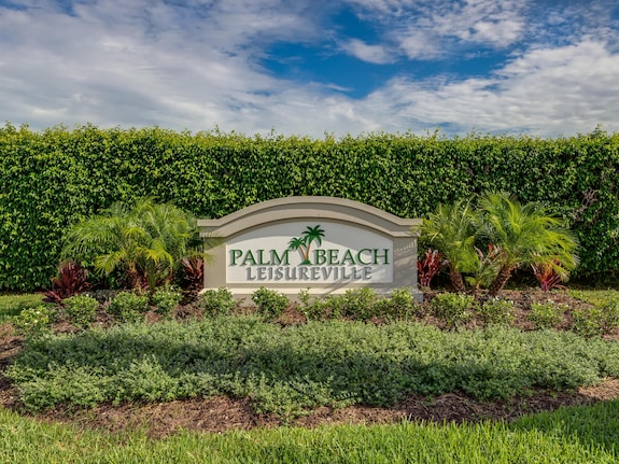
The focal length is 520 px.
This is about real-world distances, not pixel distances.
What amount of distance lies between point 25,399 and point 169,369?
1.13m

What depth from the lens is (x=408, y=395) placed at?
397cm

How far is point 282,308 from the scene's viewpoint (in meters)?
6.42

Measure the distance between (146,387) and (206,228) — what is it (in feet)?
11.6

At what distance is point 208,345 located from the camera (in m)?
4.88

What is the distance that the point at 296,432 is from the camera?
11.1 feet

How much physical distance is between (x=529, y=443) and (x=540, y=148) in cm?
724

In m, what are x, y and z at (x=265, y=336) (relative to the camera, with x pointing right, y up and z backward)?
(-0.44, -1.04, -5.14)

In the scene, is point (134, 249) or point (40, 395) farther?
point (134, 249)

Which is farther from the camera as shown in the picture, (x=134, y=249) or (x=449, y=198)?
(x=449, y=198)

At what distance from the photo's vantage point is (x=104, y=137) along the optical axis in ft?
30.1

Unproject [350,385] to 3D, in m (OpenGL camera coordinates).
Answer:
(0.32, -1.19, -4.00)

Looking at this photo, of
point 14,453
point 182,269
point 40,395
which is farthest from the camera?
point 182,269

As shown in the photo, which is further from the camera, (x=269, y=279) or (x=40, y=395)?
(x=269, y=279)

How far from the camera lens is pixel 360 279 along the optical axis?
23.9 feet

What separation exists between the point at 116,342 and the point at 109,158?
16.7 ft

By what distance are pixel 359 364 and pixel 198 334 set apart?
1.81 m

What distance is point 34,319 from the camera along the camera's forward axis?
5801mm

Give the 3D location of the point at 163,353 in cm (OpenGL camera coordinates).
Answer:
(-134, -111, -470)

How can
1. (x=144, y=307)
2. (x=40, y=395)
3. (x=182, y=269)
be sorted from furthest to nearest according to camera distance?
(x=182, y=269) > (x=144, y=307) > (x=40, y=395)

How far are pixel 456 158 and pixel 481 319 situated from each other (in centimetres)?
390

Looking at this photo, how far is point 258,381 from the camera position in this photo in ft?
13.5

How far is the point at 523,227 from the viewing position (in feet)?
22.2
